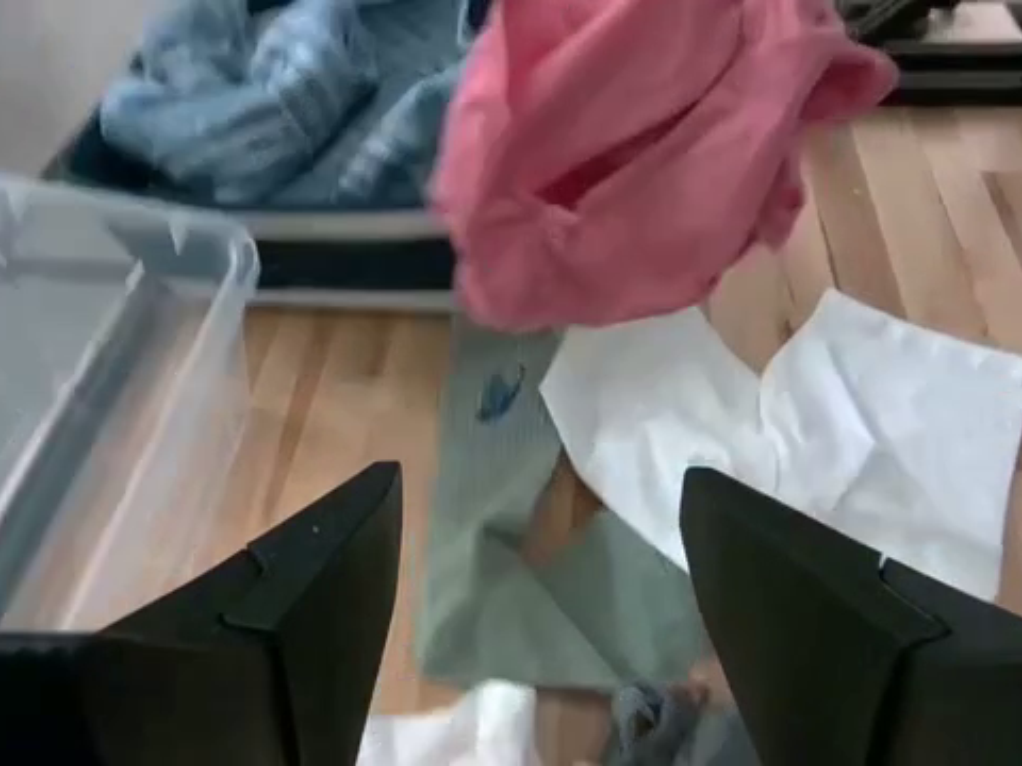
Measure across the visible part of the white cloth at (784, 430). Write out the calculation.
Physical size ≈ 28.0 cm
Opposite edges: (548, 406), (1014, 455)
Size in the image = √((1014 − 548)² + (455 − 406)²) = 469 px
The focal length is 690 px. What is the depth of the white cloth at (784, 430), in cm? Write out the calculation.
Depth = focal length × physical size ÷ size in the image = 690 × 28.0 ÷ 469 = 41.2 cm
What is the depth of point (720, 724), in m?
0.310
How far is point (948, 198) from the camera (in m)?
0.547
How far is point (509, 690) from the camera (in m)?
0.341
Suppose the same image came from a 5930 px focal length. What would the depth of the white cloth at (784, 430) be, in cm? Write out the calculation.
Depth = focal length × physical size ÷ size in the image = 5930 × 28.0 ÷ 469 = 354.0 cm
